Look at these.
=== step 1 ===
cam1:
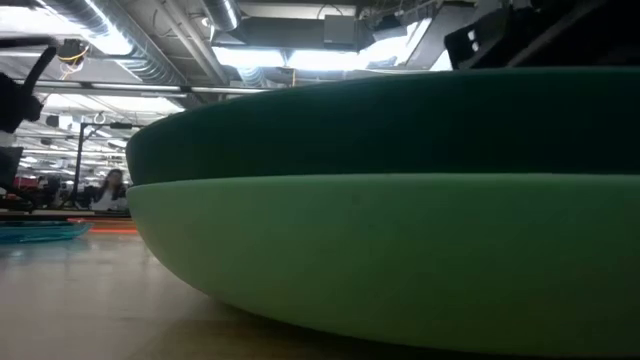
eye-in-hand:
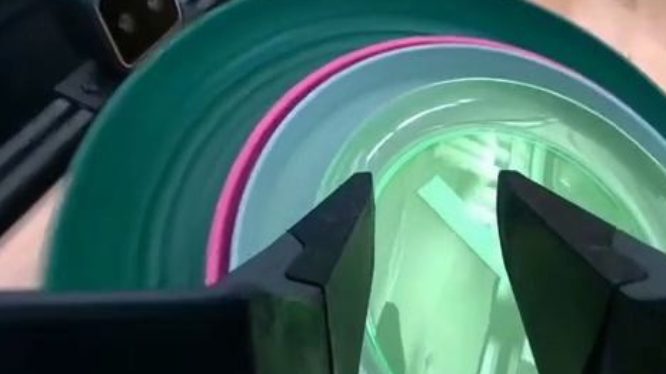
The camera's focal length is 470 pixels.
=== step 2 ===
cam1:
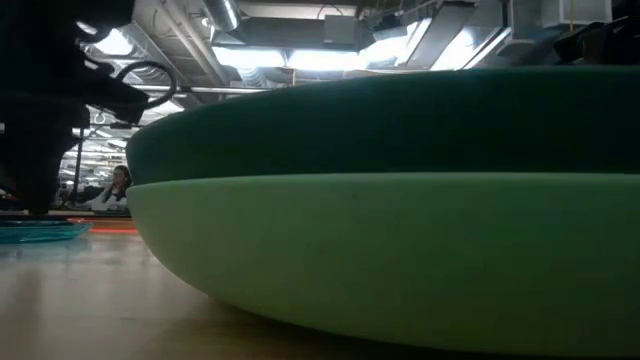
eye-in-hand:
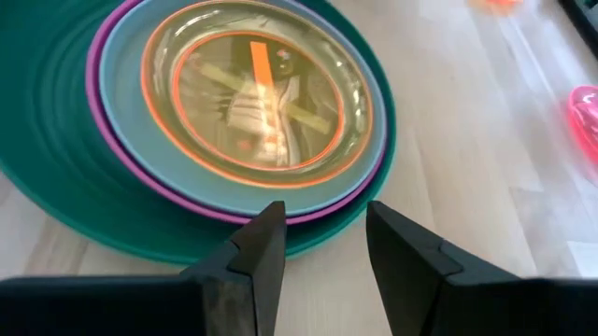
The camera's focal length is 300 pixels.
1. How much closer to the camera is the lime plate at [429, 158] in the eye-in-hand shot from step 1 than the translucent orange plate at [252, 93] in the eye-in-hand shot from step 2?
3.9 centimetres
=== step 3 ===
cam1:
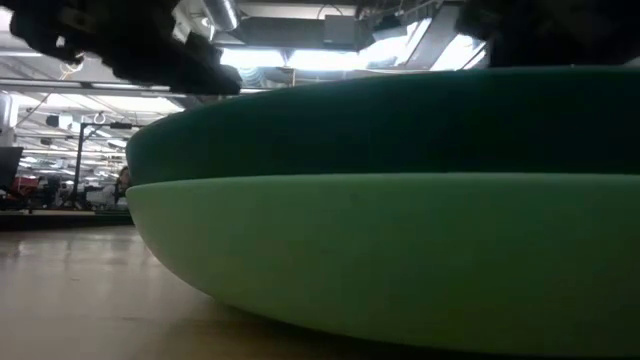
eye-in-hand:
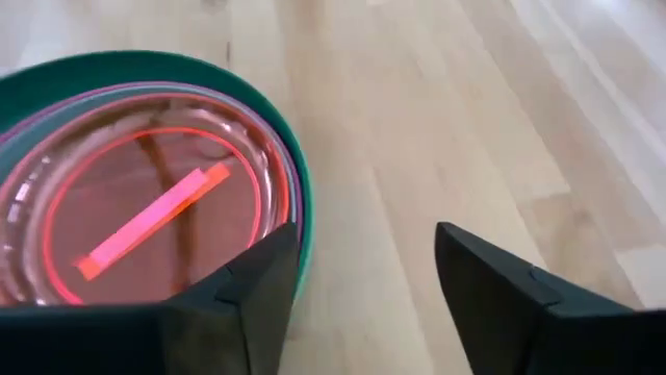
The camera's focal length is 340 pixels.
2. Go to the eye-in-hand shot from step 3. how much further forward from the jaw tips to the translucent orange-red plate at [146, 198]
roughly 9.3 centimetres
